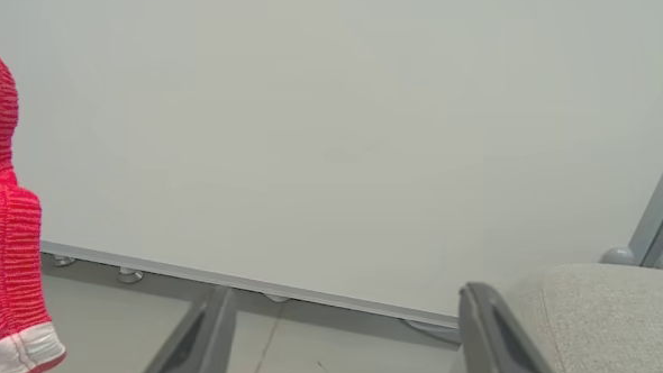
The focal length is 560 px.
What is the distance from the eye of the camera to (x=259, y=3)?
636 millimetres

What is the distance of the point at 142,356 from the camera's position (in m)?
0.738

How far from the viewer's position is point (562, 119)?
0.661 m

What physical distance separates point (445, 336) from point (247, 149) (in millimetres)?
425

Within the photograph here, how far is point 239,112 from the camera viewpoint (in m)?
0.698

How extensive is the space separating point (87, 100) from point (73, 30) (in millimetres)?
87

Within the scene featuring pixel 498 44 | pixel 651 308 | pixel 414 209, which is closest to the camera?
pixel 651 308

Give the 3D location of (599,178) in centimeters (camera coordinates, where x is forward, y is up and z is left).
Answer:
(68.8, 1.0, -33.4)

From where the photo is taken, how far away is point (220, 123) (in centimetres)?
70.6

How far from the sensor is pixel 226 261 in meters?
0.804

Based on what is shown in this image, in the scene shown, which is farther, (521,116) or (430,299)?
(430,299)

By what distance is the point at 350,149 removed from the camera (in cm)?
70.6

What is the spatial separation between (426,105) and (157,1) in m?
0.335

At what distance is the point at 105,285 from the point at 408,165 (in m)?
0.512

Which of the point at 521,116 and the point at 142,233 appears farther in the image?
the point at 142,233

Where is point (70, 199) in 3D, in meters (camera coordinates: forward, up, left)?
(0.783, -0.019, 0.370)

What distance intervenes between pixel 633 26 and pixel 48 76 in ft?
2.273

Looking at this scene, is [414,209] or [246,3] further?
[414,209]

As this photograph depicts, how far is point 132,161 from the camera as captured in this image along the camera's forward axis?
2.445ft

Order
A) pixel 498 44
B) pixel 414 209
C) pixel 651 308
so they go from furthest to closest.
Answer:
pixel 414 209 > pixel 498 44 > pixel 651 308

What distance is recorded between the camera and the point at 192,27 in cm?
65.5

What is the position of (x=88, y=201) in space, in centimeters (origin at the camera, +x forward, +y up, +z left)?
(78.2, -2.3, 34.4)
